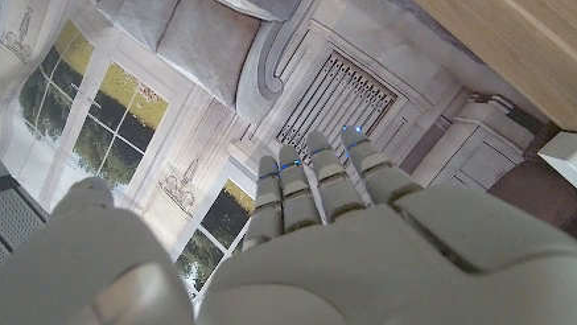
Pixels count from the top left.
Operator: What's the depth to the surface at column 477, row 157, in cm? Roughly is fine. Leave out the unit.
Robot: 54
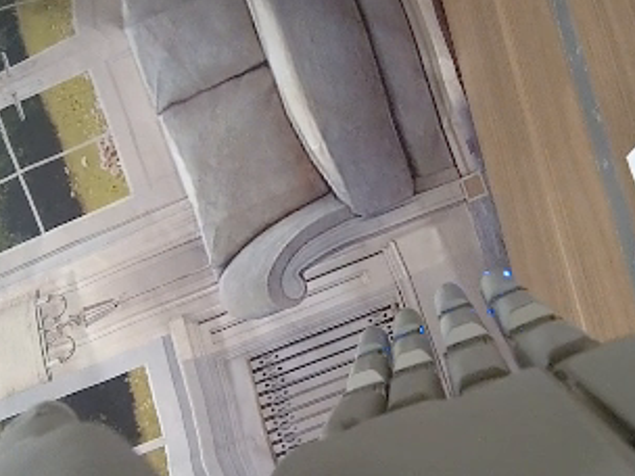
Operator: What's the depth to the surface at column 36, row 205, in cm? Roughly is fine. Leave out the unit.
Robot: 62
